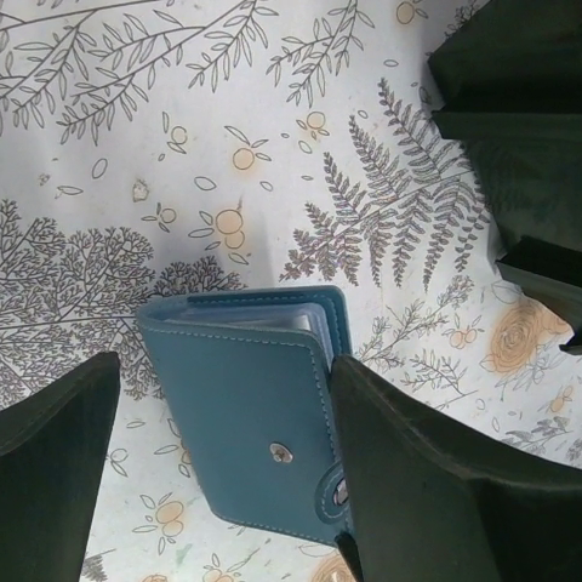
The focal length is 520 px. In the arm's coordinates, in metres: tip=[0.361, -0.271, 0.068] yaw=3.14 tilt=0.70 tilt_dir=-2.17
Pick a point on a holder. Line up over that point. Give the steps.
Holder: at (245, 400)
Spot straight below the gripper: (194, 333)
Error right in the picture ≈ 0.014 m
Error up in the picture ≈ -0.024 m
Picture right, in the arm's axes = (cos(yaw), sin(yaw)) = (cos(3.14), sin(3.14)) = (-1.000, 0.002)
Picture up, in the arm's axes = (-sin(yaw), cos(yaw)) = (-0.002, -1.000)
Move = error right × picture right + error up × picture up = 0.014 × (-1.000, 0.002) + (-0.024) × (-0.002, -1.000) = (-0.014, 0.024) m
Goal = tip + move = (0.361, -0.271) + (-0.014, 0.024) = (0.347, -0.247) m
Length of the move = √((-0.014)² + 0.024²) = 0.028 m
Already lined up (within 0.02 m)? 0.028 ≥ 0.02, so no
